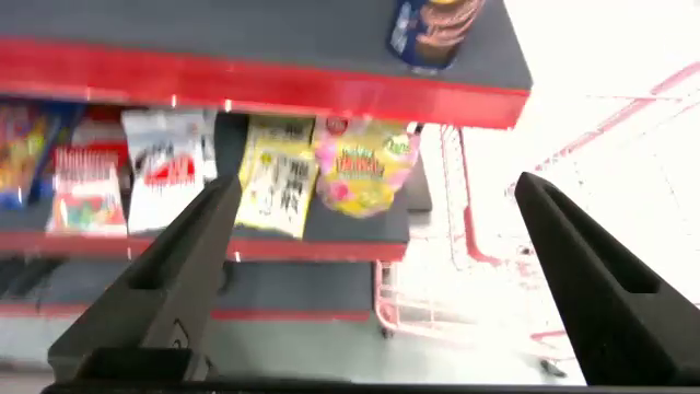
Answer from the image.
Looking through the camera, the point at <92, 79> is about 282 millimetres away.
Of the point at <198, 288> and the point at <468, 367>, the camera is farther from the point at <468, 367>.
In this image, the depth of the point at <352, 42> is roughly 319 millimetres.
In the real scene, the point at <92, 79> and the point at <149, 148> are separated by 422 millimetres, point to point.
